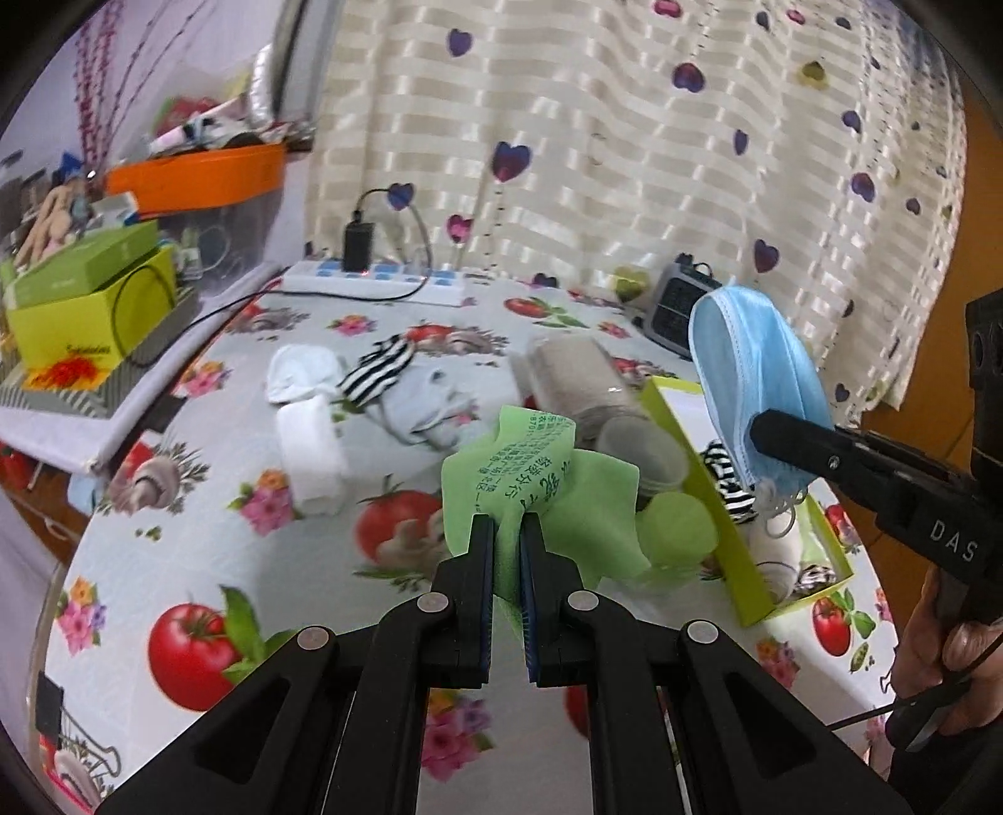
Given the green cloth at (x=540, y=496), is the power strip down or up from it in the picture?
up
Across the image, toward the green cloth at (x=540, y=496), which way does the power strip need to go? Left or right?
right
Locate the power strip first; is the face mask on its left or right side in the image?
right
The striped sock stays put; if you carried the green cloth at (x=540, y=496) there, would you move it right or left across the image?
left
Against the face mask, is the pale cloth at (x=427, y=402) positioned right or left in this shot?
left
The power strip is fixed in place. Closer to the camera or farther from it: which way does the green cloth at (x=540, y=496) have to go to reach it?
farther
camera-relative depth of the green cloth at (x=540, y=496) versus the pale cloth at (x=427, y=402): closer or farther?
closer
